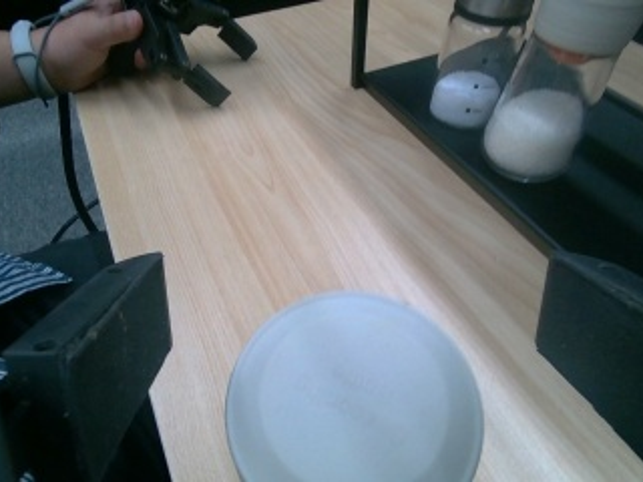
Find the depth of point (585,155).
around 35.8 centimetres
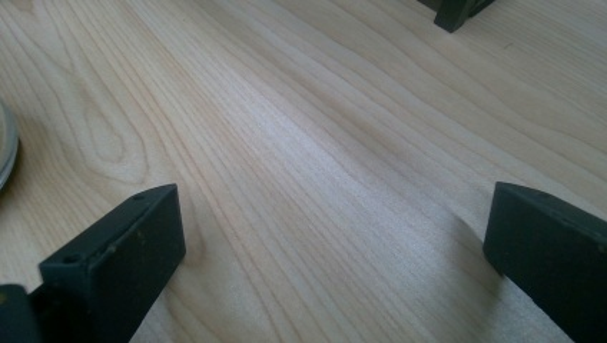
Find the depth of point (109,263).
around 5.4 centimetres
